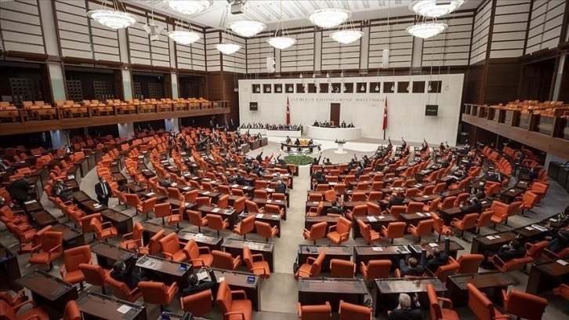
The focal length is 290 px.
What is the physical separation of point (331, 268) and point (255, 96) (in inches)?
1077

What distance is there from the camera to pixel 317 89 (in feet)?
93.1

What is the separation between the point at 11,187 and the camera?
9.20 meters

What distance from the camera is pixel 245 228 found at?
308 inches

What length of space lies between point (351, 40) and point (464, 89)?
15500 mm

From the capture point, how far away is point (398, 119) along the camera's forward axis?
84.5 ft

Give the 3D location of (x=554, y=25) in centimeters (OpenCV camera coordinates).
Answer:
(1377, -685, 1455)

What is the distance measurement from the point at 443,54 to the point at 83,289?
2818 centimetres

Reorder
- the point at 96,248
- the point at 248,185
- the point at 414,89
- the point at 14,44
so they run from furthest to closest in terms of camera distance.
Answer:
the point at 414,89 > the point at 14,44 > the point at 248,185 > the point at 96,248

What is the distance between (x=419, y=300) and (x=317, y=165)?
32.8 feet

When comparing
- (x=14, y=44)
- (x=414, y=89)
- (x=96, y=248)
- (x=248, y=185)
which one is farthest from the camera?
(x=414, y=89)

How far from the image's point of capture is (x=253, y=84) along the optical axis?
1224 inches

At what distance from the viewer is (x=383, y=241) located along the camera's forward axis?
841 cm

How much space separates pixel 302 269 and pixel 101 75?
24254mm

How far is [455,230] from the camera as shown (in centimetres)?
903

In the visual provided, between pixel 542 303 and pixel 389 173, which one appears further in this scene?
pixel 389 173

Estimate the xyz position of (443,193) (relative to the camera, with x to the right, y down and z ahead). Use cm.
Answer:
(577, 121, 1034)

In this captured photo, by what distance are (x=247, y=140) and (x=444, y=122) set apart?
16494mm

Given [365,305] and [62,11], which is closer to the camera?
[365,305]

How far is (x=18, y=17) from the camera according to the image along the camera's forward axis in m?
16.1

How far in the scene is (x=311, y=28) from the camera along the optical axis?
28844 millimetres

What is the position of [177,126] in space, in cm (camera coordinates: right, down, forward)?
(-1019, -317, 2720)

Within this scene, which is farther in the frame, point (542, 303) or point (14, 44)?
point (14, 44)
